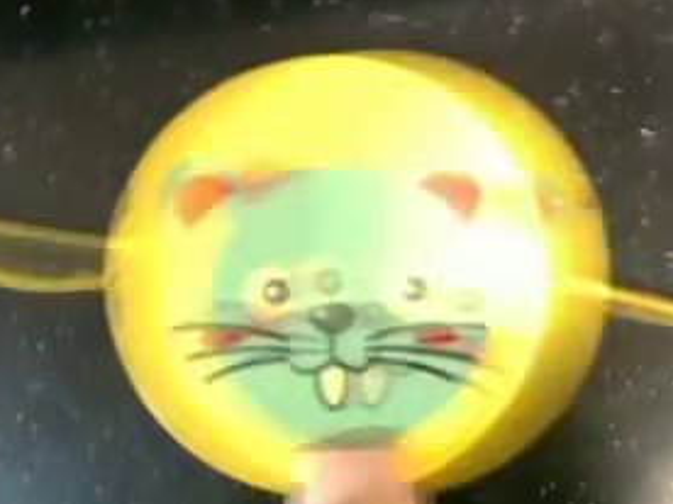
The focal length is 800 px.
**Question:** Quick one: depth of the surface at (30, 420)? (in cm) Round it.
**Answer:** roughly 11 cm

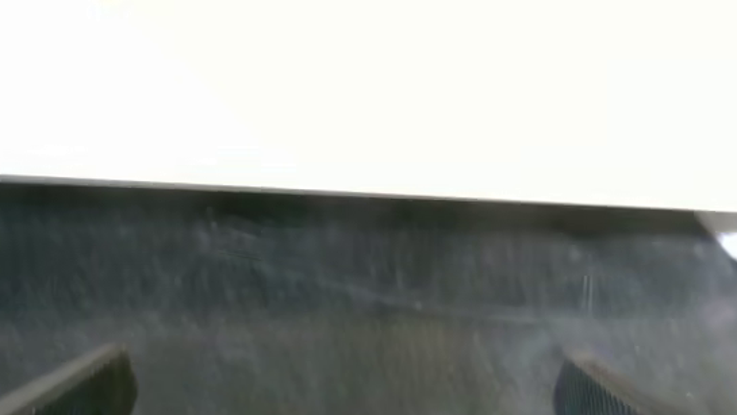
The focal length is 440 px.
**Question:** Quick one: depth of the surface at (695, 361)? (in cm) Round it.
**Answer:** roughly 31 cm

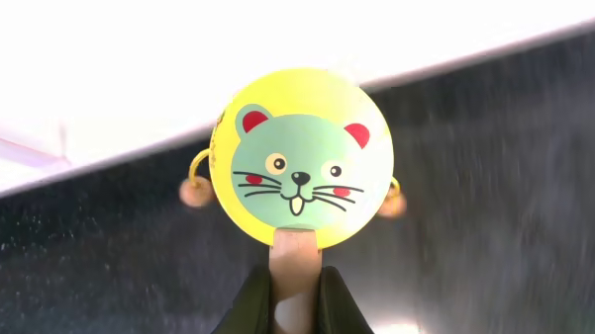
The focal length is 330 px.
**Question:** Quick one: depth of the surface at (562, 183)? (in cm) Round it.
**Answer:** roughly 24 cm

